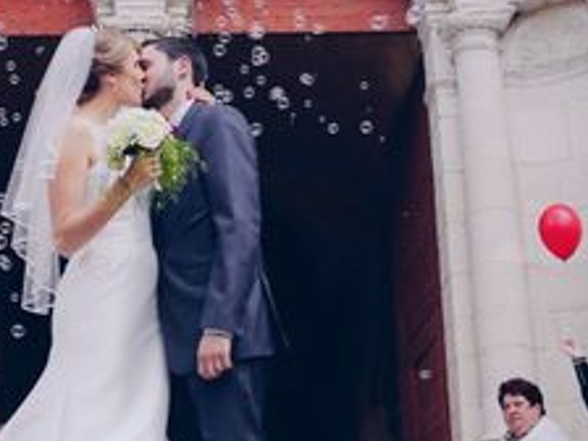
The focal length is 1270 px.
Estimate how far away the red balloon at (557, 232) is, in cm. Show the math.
Opposite edges: (560, 203), (560, 261)
True size ~ 35.4 cm
Size in the image = 261 - 203 = 58 px
Distance from the camera = focal length * true size / size in the image = 1270 * 35.4 / 58 = 775.1 cm
